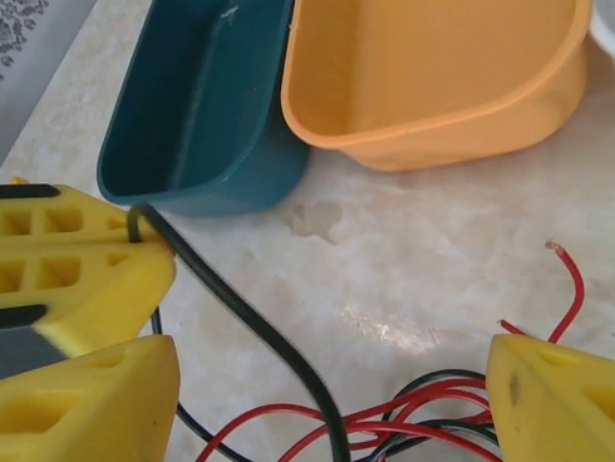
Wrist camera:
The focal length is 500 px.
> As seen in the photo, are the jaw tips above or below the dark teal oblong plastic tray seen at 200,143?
Below
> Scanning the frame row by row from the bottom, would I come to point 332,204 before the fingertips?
No
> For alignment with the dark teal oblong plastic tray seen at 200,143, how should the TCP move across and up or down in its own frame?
Left 0.108 m, down 0.084 m
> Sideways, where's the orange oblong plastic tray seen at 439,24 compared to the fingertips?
Right 0.072 m
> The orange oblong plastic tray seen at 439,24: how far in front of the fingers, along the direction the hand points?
0.265 m
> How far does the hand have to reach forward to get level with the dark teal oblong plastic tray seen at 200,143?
0.313 m
